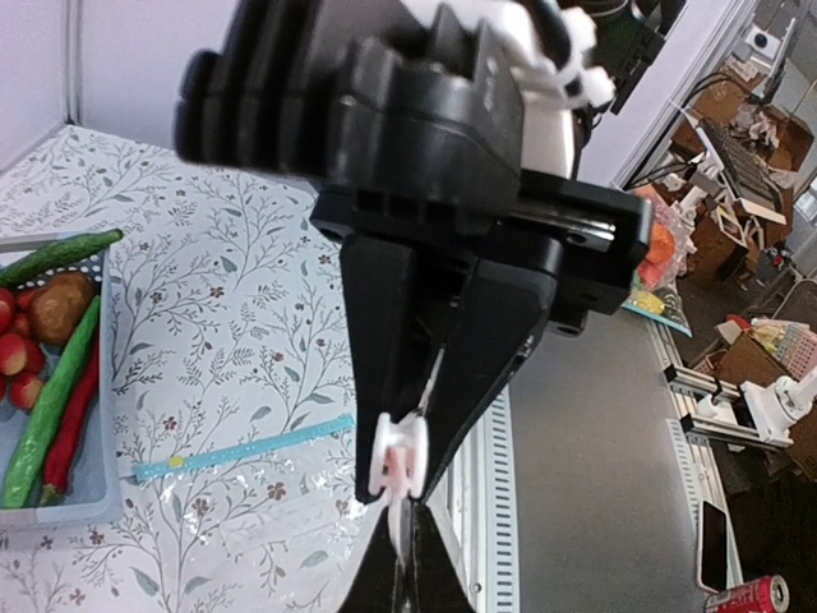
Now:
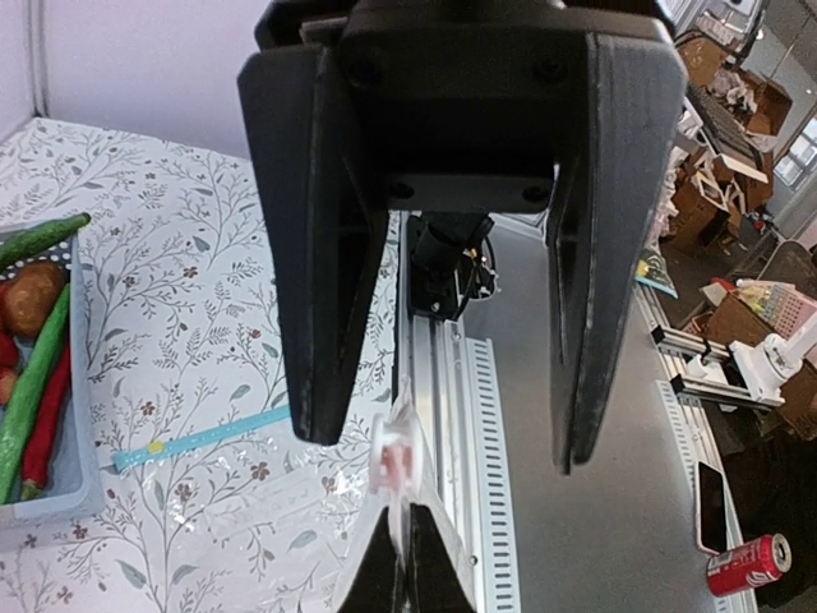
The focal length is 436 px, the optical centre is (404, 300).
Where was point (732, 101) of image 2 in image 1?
[754, 136]
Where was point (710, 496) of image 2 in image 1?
[713, 535]
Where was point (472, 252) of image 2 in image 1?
hidden
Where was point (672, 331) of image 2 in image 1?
[684, 370]
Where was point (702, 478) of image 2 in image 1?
[706, 517]
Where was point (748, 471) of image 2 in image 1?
[752, 512]
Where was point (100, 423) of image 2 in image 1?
[122, 434]
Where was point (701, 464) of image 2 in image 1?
[706, 503]
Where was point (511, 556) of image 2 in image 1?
[514, 585]
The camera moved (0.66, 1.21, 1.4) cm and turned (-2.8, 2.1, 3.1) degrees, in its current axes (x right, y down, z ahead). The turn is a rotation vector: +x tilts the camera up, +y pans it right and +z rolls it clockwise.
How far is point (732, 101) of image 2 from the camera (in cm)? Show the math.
Same point in image 1: (754, 136)
Lens distortion: too large to triangulate
Depth by eye ≈ 289.9 cm
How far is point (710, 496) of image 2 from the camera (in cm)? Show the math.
Same point in image 1: (713, 535)
Lens distortion: too large to triangulate
Depth by eye ≈ 50.6 cm
